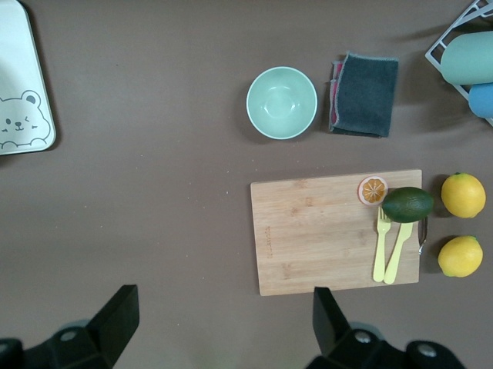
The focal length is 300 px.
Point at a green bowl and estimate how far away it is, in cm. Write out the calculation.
Position in the image: (281, 98)
Edge pixels: (256, 128), (307, 77)
Size in pixels = √((307 − 256)² + (128 − 77)²) = 72 px
Real size ≈ 11.9 cm
Distance = focal length × real size / size in pixels = 300 × 11.9 / 72 = 49.6 cm
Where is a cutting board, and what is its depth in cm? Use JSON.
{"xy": [316, 232], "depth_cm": 58.7}
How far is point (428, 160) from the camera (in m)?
0.573
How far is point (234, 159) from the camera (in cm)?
57.5
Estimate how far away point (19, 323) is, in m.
0.640
